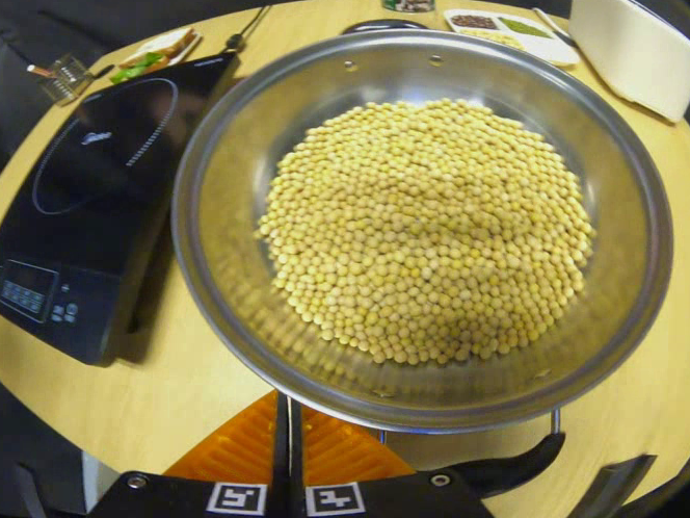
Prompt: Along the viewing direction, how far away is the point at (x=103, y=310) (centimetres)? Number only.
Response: 17.0

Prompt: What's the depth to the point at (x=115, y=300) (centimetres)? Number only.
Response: 17.2

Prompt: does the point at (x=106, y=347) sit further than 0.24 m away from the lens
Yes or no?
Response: no

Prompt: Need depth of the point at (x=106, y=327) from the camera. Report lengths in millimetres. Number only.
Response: 164

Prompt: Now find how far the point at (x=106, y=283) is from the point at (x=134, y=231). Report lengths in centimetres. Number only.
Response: 4.3

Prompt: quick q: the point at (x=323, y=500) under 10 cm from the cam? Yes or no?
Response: yes

